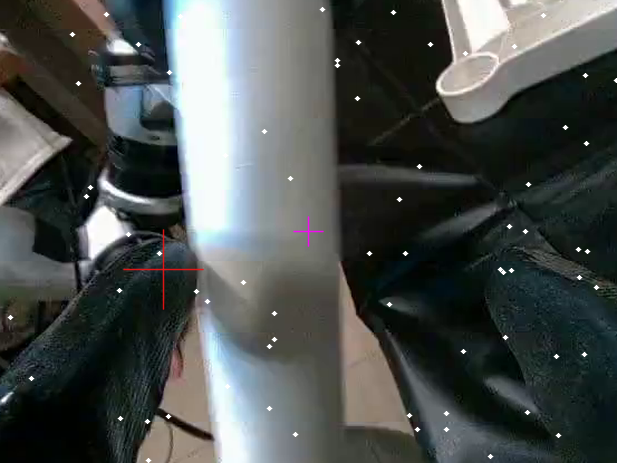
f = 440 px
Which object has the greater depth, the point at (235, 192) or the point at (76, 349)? point at (235, 192)
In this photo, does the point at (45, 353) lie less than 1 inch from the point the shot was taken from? nope
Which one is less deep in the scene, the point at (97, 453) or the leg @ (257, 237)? point at (97, 453)
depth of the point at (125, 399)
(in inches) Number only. 2.7
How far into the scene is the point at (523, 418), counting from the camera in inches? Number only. 8.9
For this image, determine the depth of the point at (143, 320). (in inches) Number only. 3.0
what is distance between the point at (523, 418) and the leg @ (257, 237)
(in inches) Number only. 7.9
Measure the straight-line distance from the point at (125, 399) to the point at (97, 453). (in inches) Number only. 0.3
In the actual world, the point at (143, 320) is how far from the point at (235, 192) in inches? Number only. 1.5
